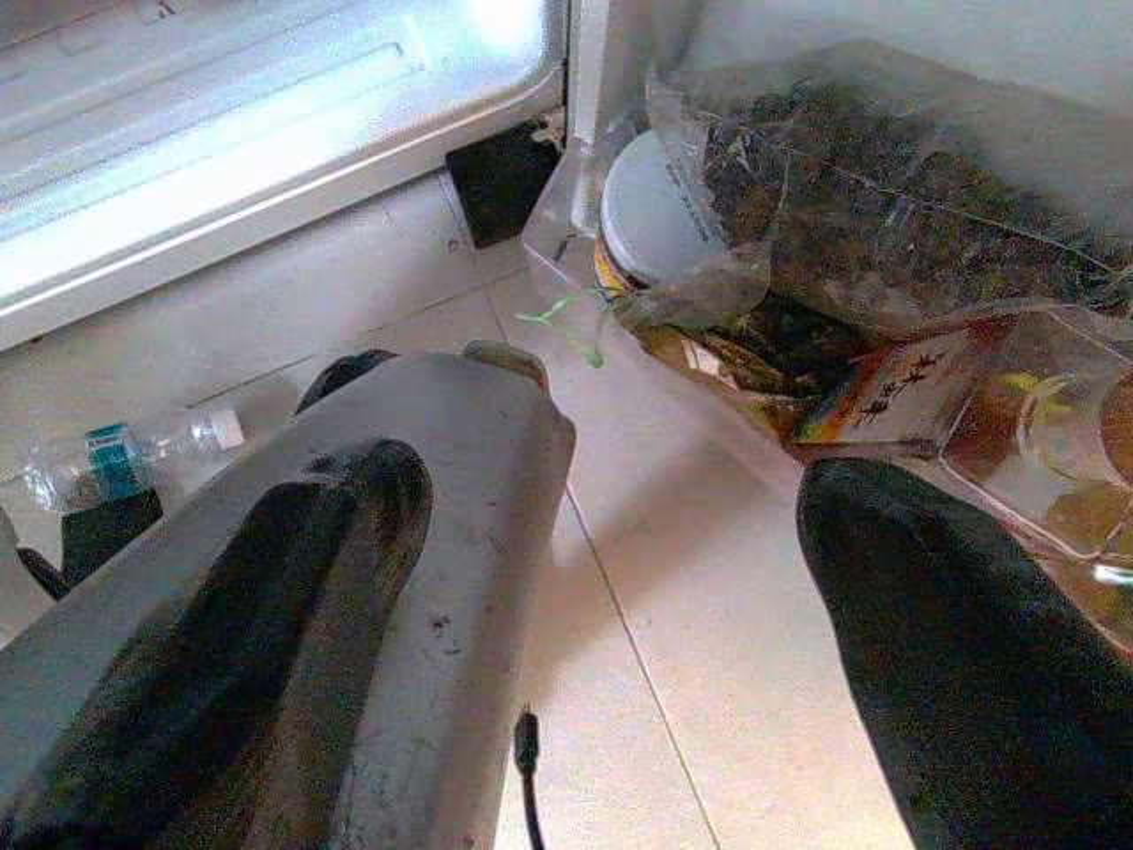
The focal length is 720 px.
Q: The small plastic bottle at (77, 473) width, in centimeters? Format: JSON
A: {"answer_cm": 5.4}
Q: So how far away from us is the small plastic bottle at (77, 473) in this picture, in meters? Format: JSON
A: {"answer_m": 0.520}
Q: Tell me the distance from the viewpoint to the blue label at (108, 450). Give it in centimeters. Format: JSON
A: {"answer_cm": 52.3}
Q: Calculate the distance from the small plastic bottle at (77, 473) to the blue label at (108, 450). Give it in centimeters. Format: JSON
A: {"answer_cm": 2.7}
